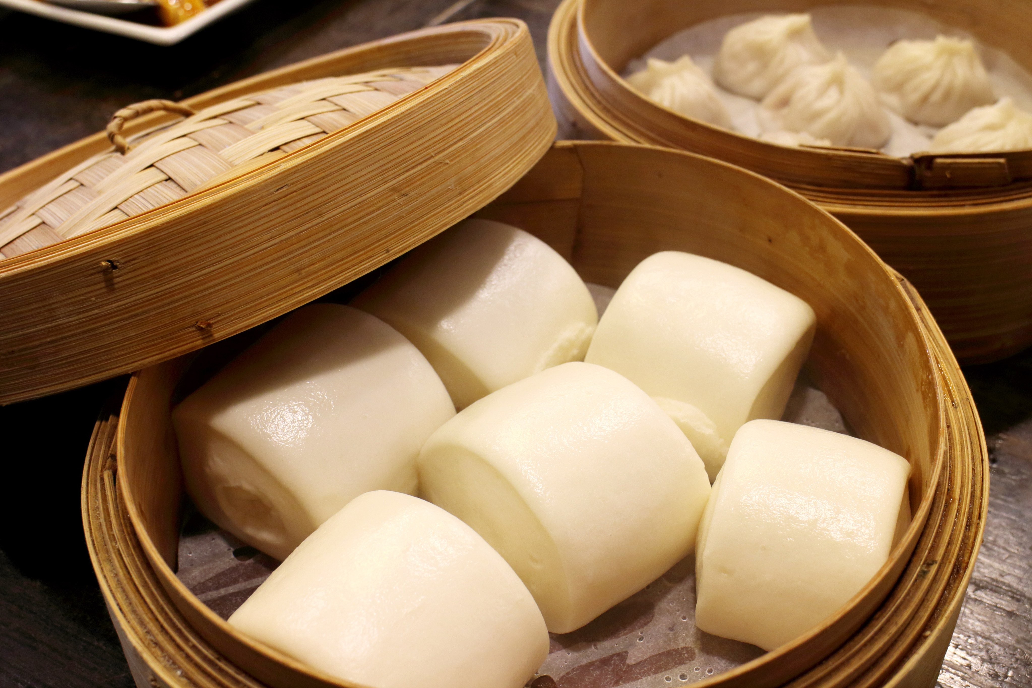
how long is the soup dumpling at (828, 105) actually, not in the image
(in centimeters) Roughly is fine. 5 centimetres
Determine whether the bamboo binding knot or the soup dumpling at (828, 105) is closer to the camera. the bamboo binding knot
